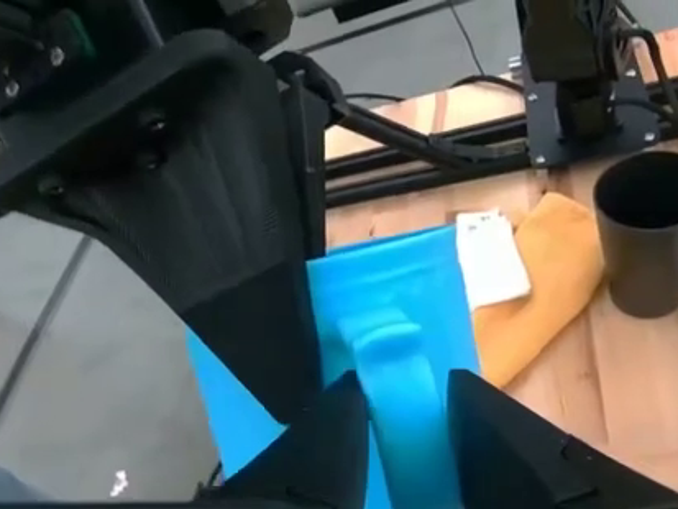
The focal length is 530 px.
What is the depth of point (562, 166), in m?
0.57
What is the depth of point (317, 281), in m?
0.11
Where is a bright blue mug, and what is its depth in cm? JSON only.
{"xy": [389, 301], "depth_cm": 11.4}
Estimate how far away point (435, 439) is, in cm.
10.0
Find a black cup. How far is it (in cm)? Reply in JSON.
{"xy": [655, 189], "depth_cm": 40.0}
